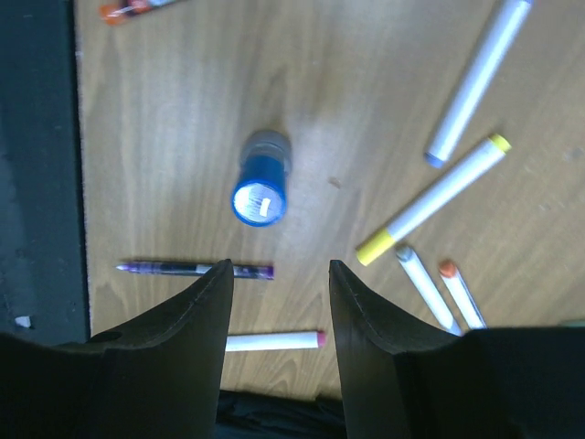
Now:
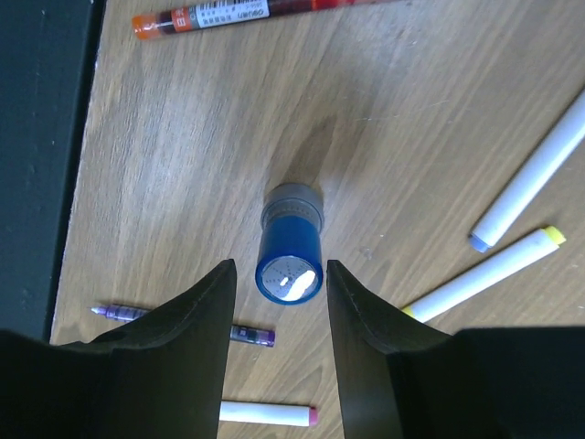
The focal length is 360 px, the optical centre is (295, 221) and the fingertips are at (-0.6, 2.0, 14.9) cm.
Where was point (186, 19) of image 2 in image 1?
[144, 1]
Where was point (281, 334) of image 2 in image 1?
[279, 268]
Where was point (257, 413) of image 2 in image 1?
[274, 342]
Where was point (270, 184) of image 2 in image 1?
[242, 134]
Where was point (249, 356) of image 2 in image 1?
[257, 291]
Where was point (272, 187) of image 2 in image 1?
[245, 137]
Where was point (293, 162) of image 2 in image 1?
[259, 112]
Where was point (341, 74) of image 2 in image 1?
[283, 26]
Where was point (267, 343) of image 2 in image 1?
[269, 277]
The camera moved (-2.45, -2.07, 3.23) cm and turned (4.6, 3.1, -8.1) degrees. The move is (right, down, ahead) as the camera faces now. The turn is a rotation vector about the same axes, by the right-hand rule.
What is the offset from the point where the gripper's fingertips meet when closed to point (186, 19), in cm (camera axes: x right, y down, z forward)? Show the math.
Same point in image 1: (144, 1)
Lens distortion: small
Without the rotation = (144, 1) rotated by (-4.6, -3.1, 8.1) degrees = (158, 15)
Shift in x = 158 - 186 = -28 px
Pixels from centre = 158 - 295 = -137 px
Depth = (focal length * move right - pixels from centre * move ahead) / shift = (360 * (-2.45) - (-137) * 3.23) / (-28) = (-882 - (-442.51)) / (-28) = -439.49 / (-28) = 15.7 cm
Right of the camera = (x - centre x) * depth / focal length = (186 - 295) * 15.7 / 360 = -4.8 cm
Down from the camera = (y - centre y) * depth / focal length = (19 - 221) * 15.7 / 360 = -8.8 cm
From the fingertips = (right, down, depth) - fingertips = (-4.8, -8.8, 15.7) - (-0.6, 2.0, 14.9) = (-4.2, -10.8, 0.8) cm
Between the fingers? no
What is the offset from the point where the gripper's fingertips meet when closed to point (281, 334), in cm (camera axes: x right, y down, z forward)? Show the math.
Same point in image 1: (279, 268)
Lens distortion: small
Without the rotation = (279, 268) rotated by (-4.6, -3.1, 8.1) degrees = (250, 294)
Shift in y = 294 - 334 = -40 px
Pixels from centre = 294 - 221 = 73 px
Depth = (focal length * move down - pixels from centre * move ahead) / shift = (360 * (-2.07) - 73 * 3.23) / (-40) = (-745.2 - 235.79) / (-40) = -980.99 / (-40) = 24.5 cm
Right of the camera = (x - centre x) * depth / focal length = (281 - 295) * 24.5 / 360 = -1.0 cm
Down from the camera = (y - centre y) * depth / focal length = (334 - 221) * 24.5 / 360 = 7.7 cm
From the fingertips = (right, down, depth) - fingertips = (-1.0, 7.7, 24.5) - (-0.6, 2.0, 14.9) = (-0.4, 5.7, 9.6) cm
Between the fingers? no
